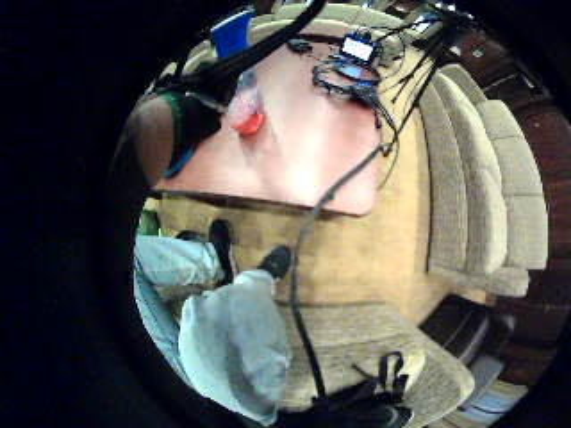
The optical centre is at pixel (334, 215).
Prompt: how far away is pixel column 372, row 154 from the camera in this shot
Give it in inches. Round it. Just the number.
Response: 11

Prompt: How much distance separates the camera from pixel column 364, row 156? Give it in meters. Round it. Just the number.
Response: 0.27

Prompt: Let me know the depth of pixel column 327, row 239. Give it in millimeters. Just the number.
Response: 663

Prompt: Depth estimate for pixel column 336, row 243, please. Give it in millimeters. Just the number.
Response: 666

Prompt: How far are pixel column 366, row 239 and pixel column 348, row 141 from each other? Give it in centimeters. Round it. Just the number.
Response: 52

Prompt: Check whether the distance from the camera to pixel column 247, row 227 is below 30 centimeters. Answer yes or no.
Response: No.

